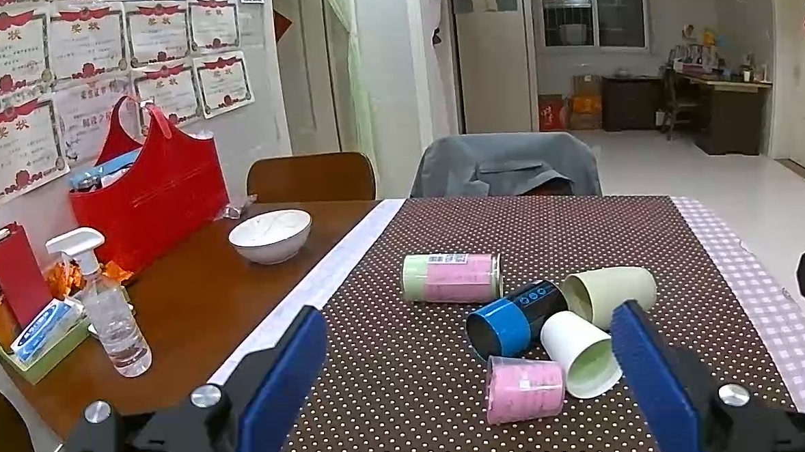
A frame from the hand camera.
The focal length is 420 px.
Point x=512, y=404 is 1.7 inches above the table.
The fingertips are 10.0 inches off the table.
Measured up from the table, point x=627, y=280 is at 2.6 inches.
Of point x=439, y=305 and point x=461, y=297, point x=439, y=305 is lower.
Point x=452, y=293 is 1.2 inches above the table.
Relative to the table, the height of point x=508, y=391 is 2.1 inches.
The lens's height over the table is 13.1 inches.
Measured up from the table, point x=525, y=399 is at 1.7 inches.
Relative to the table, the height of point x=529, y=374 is 2.1 inches.
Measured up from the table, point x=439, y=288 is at 1.4 inches.
